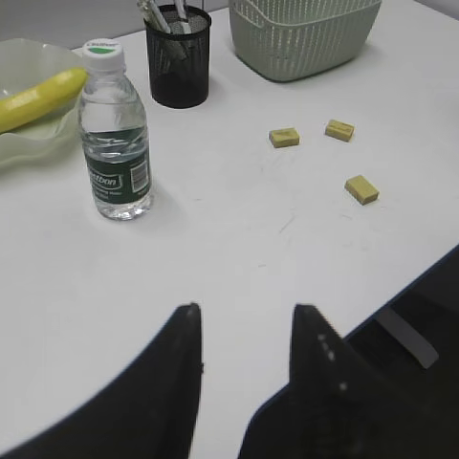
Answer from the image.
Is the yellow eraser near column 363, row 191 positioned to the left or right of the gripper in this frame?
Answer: right
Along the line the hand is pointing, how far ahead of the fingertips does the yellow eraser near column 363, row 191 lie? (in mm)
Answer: 386 mm
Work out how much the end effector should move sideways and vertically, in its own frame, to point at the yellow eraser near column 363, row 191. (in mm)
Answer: right 135 mm, then down 92 mm
